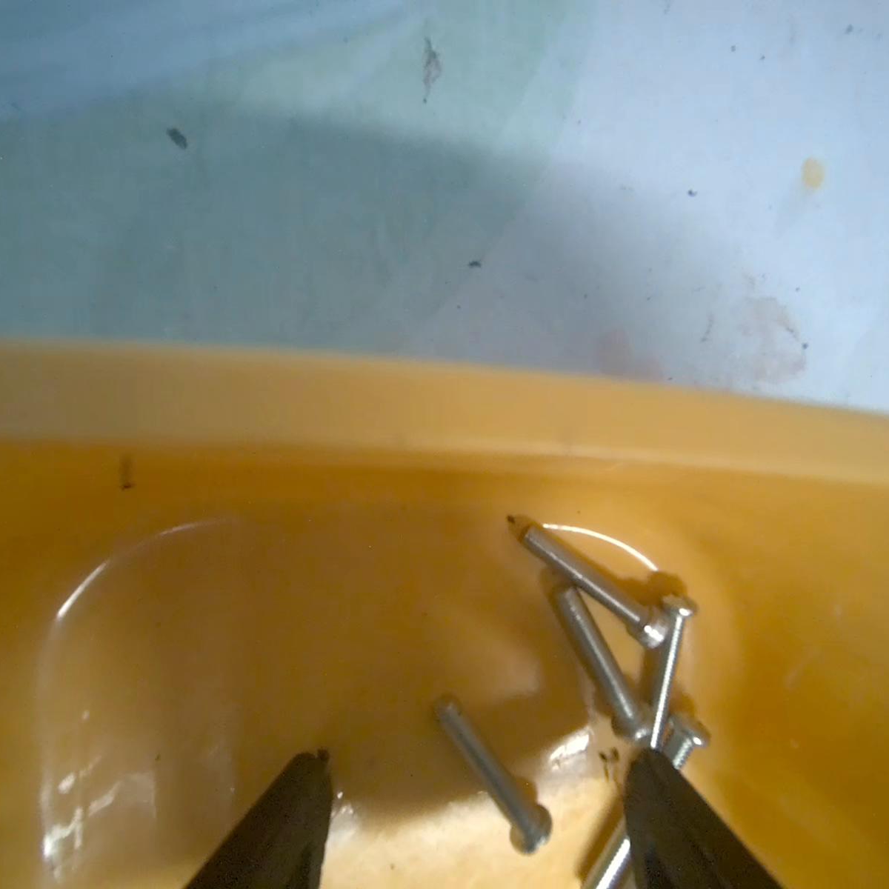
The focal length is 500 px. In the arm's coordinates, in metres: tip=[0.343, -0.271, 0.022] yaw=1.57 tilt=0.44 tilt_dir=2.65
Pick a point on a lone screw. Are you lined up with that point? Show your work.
Lone screw: at (493, 773)
Spot straight below the gripper: (473, 746)
Error right in the image ≈ 0.005 m
Error up in the image ≈ -0.006 m
Image right, in the arm's axes = (cos(yaw), sin(yaw)) = (cos(1.57), sin(1.57)) = (0.001, 1.000)
Image up, in the arm's axes = (-sin(yaw), cos(yaw)) = (-1.000, 0.001)
Move = error right * image right + error up * image up = 0.005 * (0.001, 1.000) + (-0.006) * (-1.000, 0.001) = (0.006, 0.005) m
Goal = tip + move = (0.343, -0.271) + (0.006, 0.005) = (0.349, -0.266) m
Length of the move = sqrt(0.006^2 + 0.005^2) = 0.008 m
Lined up (within 0.02 m)? 0.008 < 0.02, so yes
